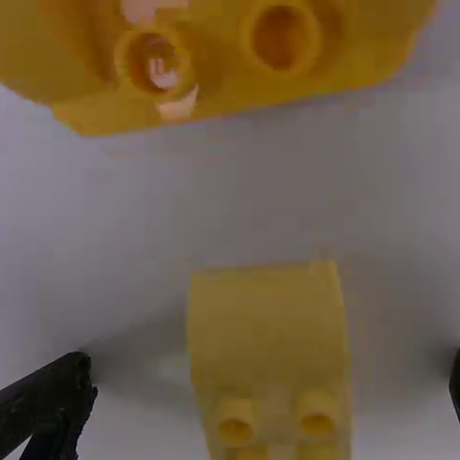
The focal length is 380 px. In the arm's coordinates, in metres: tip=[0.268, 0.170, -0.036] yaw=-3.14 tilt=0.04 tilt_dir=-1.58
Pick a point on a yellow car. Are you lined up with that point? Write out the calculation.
Yellow car: pixel (219, 57)
Where the gripper would land: (271, 372)
Error right in the picture ≈ -0.007 m
Error up in the picture ≈ 0.072 m
Picture right, in the arm's axes = (cos(yaw), sin(yaw)) = (cos(-3.14), sin(-3.14)) = (-1.000, -0.002)
Picture up, in the arm's axes = (-sin(yaw), cos(yaw)) = (0.002, -1.000)
Move = error right · picture right + error up · picture up = -0.007 · (-1.000, -0.002) + 0.072 · (0.002, -1.000) = (0.007, -0.072) m
Goal = tip + move = (0.268, 0.170) + (0.007, -0.072) = (0.275, 0.098) m
Distance to move = √(0.007² + (-0.072)²) = 0.072 m
Lined up (within 0.02 m)? 0.072 ≥ 0.02, so no
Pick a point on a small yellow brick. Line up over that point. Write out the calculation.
Small yellow brick: pixel (270, 336)
Where the gripper would land: (271, 372)
Error right in the picture ≈ 0.000 m
Error up in the picture ≈ 0.024 m
Picture right, in the arm's axes = (cos(yaw), sin(yaw)) = (cos(-3.14), sin(-3.14)) = (-1.000, -0.002)
Picture up, in the arm's axes = (-sin(yaw), cos(yaw)) = (0.002, -1.000)
Move = error right · picture right + error up · picture up = 0.000 · (-1.000, -0.002) + 0.024 · (0.002, -1.000) = (0.000, -0.024) m
Goal = tip + move = (0.268, 0.170) + (0.000, -0.024) = (0.268, 0.146) m
Distance to move = √(0.000² + (-0.024)²) = 0.024 m
Lined up before the move (within 0.02 m)? 0.024 ≥ 0.02, so no
